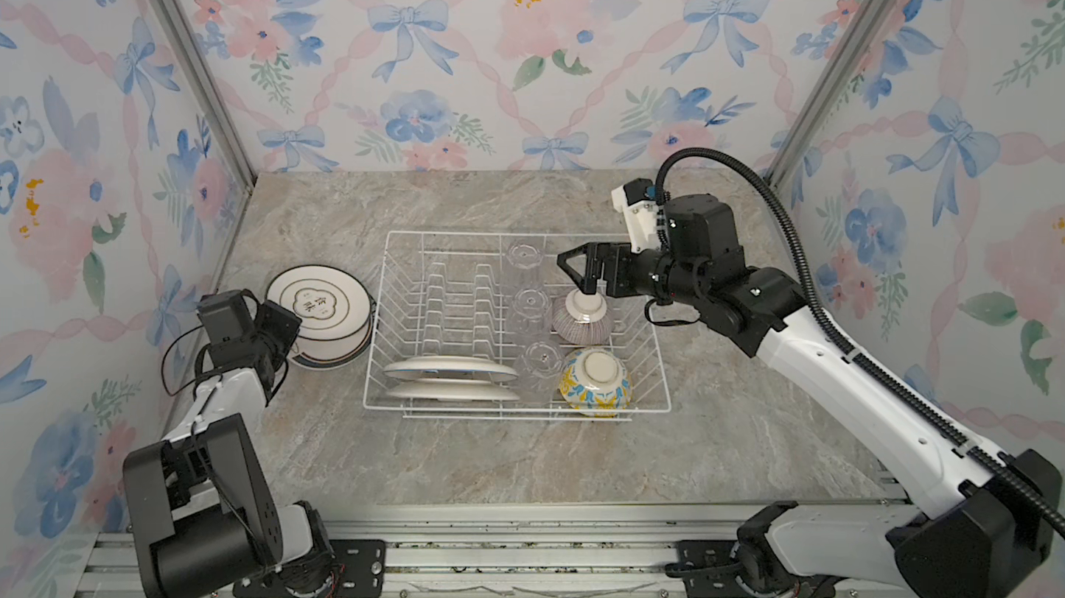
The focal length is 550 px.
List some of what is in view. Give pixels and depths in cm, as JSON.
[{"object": "yellow blue floral bowl", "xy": [594, 382], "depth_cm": 85.2}, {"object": "clear glass", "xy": [523, 255], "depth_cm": 96.1}, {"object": "clear glass", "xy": [530, 369], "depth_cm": 81.7}]
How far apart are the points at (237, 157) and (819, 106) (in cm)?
119.1
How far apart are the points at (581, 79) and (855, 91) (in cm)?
49.2
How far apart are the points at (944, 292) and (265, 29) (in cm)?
117.4
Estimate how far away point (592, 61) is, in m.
1.036
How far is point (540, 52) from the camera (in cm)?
102.6
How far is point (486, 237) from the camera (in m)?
1.121
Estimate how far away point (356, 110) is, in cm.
112.3
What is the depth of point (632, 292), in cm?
68.5
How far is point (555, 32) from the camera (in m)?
0.992
